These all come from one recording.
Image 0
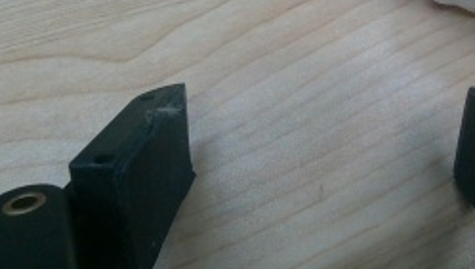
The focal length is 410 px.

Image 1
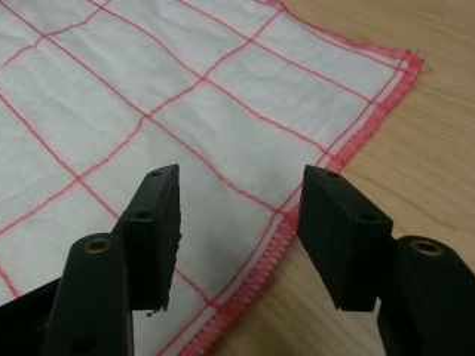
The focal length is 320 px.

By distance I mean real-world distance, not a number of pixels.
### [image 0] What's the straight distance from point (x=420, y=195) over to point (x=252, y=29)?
66 millimeters

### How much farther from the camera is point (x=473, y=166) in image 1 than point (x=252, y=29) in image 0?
49 millimeters

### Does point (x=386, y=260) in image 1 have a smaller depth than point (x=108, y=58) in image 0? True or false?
true

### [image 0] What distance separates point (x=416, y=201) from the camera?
97 millimeters

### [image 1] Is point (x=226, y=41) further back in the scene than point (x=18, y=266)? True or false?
true

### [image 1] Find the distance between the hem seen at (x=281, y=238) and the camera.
143 millimeters

